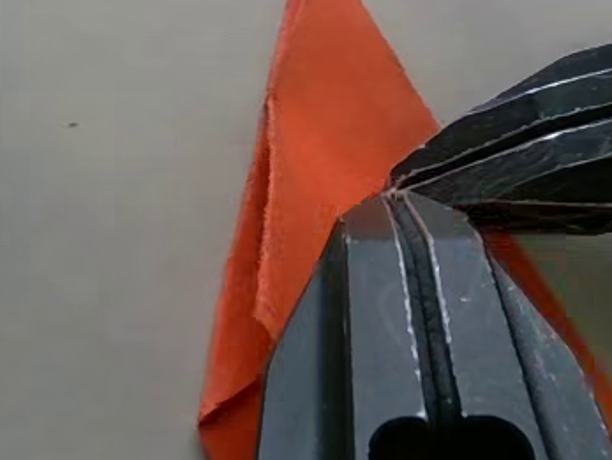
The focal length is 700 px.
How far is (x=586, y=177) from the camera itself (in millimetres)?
112

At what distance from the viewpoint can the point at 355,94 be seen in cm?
13.7

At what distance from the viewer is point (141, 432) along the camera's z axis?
0.319ft

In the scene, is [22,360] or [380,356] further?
[22,360]

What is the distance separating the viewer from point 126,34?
12.7 centimetres

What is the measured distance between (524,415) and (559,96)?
0.073 m

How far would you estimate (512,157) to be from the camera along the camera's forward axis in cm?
11.4

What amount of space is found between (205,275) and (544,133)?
6.1cm

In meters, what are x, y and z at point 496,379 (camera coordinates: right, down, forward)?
(0.017, 0.013, 0.062)

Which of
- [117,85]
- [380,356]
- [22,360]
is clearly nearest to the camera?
[380,356]

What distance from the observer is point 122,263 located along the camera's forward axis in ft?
0.350

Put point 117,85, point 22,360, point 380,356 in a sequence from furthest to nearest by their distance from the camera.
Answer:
1. point 117,85
2. point 22,360
3. point 380,356

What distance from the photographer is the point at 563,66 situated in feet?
0.394

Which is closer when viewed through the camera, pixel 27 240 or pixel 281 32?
pixel 27 240

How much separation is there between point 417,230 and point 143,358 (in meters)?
0.046

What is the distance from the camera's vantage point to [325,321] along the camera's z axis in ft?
0.232

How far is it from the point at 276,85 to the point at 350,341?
77 millimetres

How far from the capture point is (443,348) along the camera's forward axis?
6.5 centimetres

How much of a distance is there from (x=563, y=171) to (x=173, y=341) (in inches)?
2.64

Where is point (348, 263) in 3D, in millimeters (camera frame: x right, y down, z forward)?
(4, 3, 72)

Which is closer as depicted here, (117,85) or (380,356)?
(380,356)

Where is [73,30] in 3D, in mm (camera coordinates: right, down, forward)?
(-41, -35, 123)
